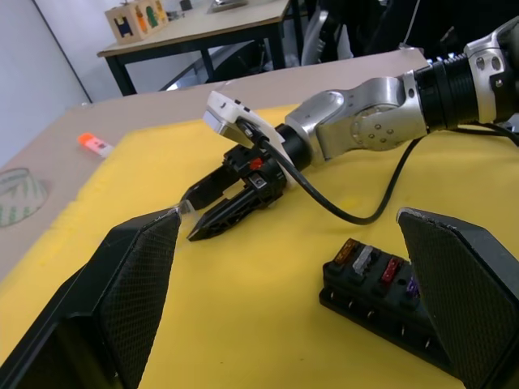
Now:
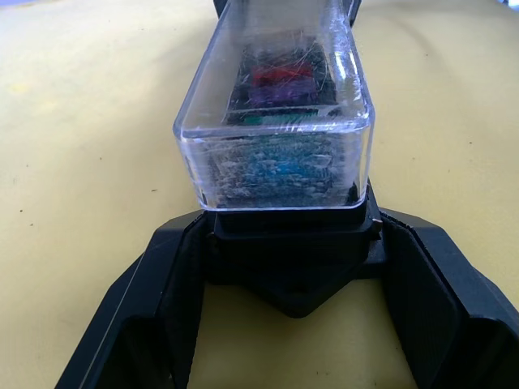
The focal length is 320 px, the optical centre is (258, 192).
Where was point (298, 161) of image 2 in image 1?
out of view
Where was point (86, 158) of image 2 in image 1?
[248, 320]
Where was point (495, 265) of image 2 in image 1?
out of view
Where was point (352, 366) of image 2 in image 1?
out of view
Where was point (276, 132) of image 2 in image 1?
out of view
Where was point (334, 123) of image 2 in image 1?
out of view
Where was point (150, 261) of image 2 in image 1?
on the gripper
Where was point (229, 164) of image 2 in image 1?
out of view
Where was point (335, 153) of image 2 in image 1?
out of view
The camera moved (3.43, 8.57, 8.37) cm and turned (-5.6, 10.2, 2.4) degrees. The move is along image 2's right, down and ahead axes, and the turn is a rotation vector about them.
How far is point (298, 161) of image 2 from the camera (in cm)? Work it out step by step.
In image 1: out of view, so can't triangulate
Depth by eye ≈ 6.4 cm
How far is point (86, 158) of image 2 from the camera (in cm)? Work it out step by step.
In image 1: (248, 320)
Lens distortion: small
Without the rotation = (248, 320) rotated by (5.6, -10.2, -2.4) degrees = (196, 289)
Shift in y = 289 - 158 = 131 px
Pixels from centre = 289 - 192 = 97 px
Depth = (focal length · move down - pixels from centre · move ahead) / shift = (320 · 8.57 - 97 · 8.37) / 131 = (2742.4 - 811.89) / 131 = 1930.51 / 131 = 14.7 cm
